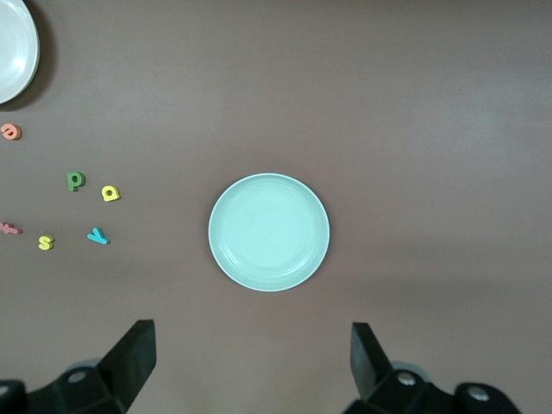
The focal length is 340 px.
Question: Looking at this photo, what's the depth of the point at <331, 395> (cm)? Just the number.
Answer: 61.7

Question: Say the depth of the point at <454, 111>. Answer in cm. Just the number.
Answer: 53.1

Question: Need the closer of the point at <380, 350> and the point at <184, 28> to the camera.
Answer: point at <380, 350>

